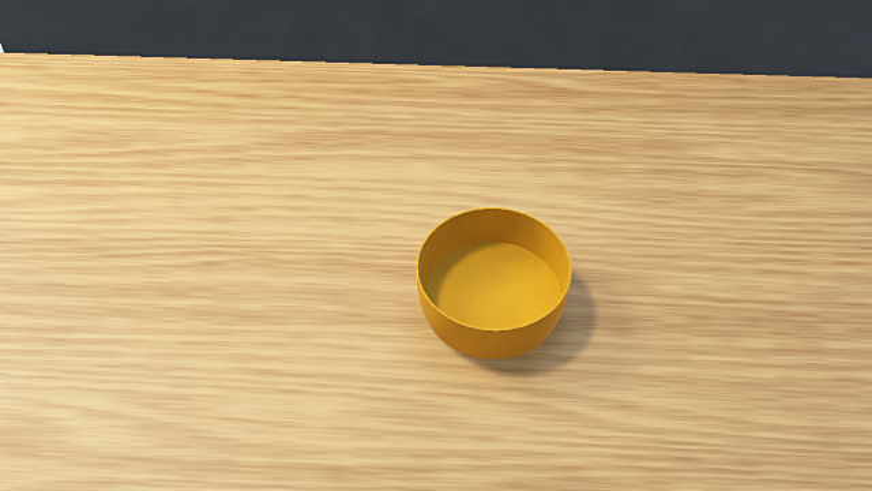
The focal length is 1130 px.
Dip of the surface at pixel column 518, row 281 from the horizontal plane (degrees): 0
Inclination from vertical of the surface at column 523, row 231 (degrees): 4
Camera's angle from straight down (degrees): 39
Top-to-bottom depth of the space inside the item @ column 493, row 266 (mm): 40
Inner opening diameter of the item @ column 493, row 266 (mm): 120
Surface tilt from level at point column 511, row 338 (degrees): 88
